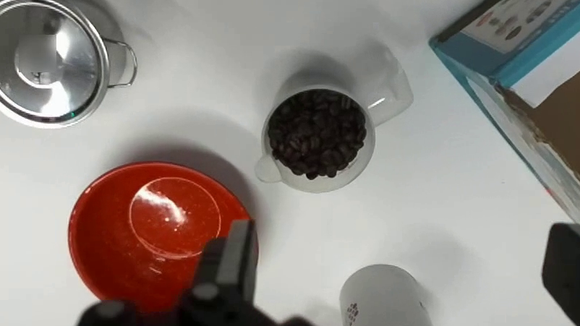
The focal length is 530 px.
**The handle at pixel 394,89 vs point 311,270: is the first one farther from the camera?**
No

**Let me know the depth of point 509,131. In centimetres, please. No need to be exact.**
Roughly 41 cm

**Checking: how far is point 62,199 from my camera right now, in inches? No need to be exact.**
Roughly 20 in

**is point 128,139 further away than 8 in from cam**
Yes

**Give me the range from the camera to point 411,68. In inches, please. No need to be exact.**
Roughly 18 in

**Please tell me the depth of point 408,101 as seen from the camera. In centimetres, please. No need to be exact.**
Roughly 47 cm

